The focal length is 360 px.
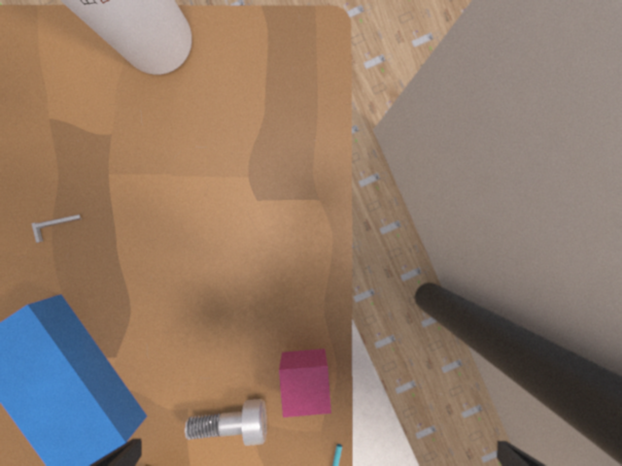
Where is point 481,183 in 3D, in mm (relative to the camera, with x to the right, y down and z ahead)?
(287, -83, 607)

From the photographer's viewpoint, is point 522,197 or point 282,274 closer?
point 282,274

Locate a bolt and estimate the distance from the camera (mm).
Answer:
(231,423), 265 mm

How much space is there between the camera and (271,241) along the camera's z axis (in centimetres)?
28.2

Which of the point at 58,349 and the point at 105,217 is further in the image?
the point at 105,217

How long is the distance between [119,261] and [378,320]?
36.51 inches

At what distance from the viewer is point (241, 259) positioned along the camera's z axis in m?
0.28

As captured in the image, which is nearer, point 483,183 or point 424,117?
point 483,183

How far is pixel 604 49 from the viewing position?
310mm

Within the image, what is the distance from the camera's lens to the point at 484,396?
3.661ft

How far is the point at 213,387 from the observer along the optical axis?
28.6 cm

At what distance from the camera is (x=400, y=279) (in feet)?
3.60

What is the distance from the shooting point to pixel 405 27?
42.05 inches

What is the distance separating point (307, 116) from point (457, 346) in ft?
3.42

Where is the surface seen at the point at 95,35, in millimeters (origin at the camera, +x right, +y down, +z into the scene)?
(-164, -150, 274)

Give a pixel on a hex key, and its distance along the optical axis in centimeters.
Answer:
[52, 222], 27.5 centimeters

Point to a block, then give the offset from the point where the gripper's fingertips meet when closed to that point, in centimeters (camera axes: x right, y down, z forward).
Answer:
[62, 386], offset (-17.4, 4.2, 14.1)

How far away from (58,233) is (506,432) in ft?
4.30

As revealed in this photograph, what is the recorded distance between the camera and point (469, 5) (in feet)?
1.46

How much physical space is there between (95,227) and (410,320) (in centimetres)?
98.7
